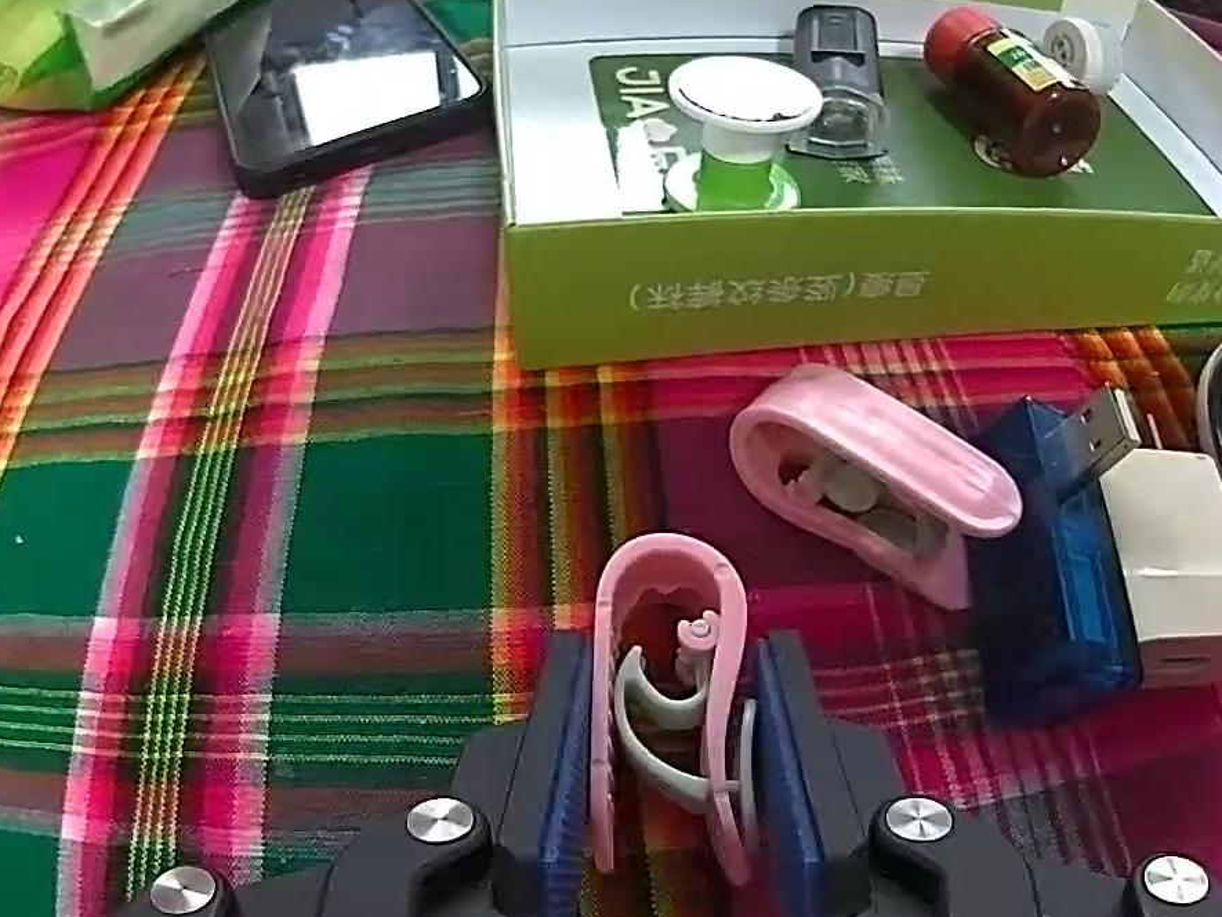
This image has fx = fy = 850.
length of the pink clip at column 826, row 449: 4.1 centimeters.
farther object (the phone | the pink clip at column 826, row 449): The phone.
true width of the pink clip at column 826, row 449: 2.6 centimeters.
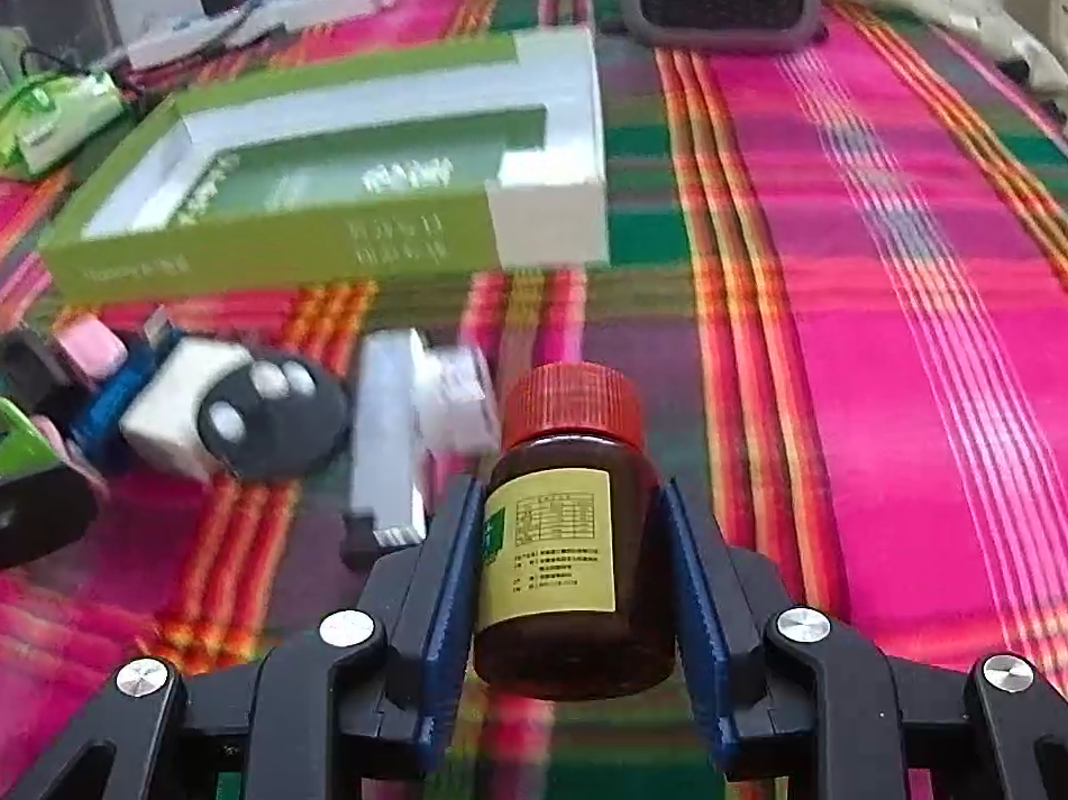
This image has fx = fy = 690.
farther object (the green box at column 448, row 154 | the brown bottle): The green box.
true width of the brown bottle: 2.8 centimeters.
